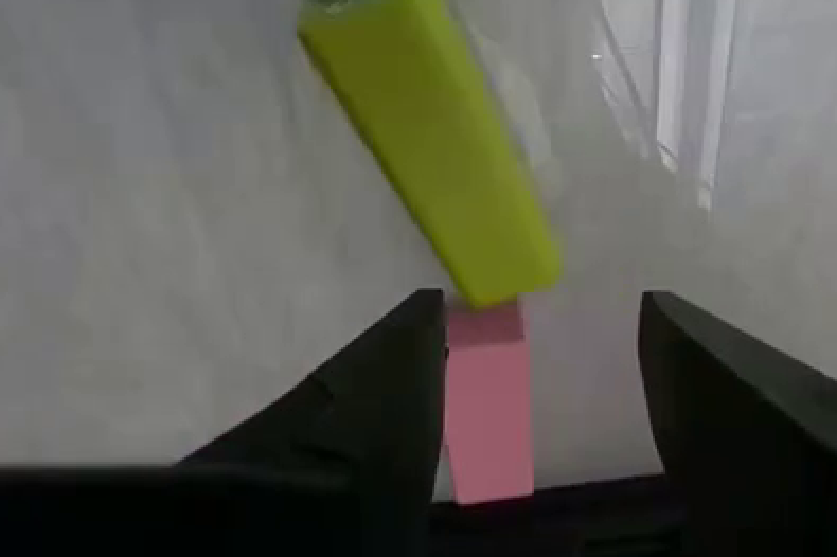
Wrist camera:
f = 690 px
side offset from the gripper to the pink block at (490, 354) (centimetres; use signs: + is right) = -0.8
the yellow block at (386, 47) sideways correction (centimetres; count right as positive) = -2.6
wrist-cam vertical offset from the tool axis to the yellow block at (386, 47) (centimetres; use signs: + is down) = -3.9
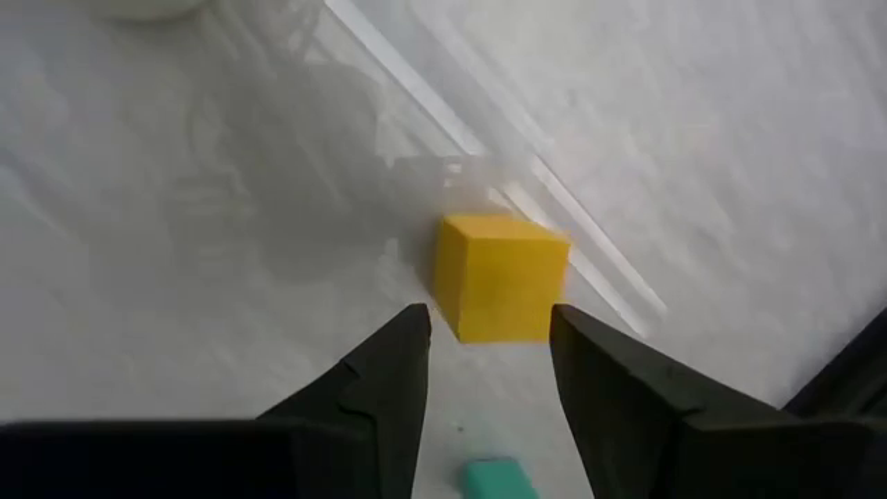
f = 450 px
side offset from the gripper to the yellow cube at (501, 264) (centimetres; count right as positive) = +0.5
wrist-cam vertical offset from the tool axis to the yellow cube at (501, 264) (centimetres; positive means down) = -0.9
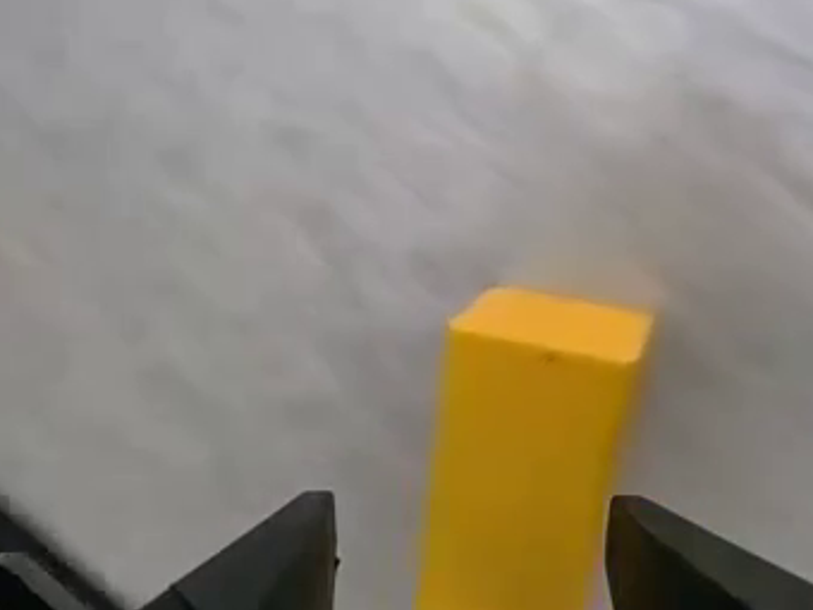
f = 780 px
side offset from the gripper to the yellow block at (546, 352) (centimetres; use signs: + is right) = +0.9
wrist-cam vertical offset from the tool axis to the yellow block at (546, 352) (centimetres; count down as positive) = -2.1
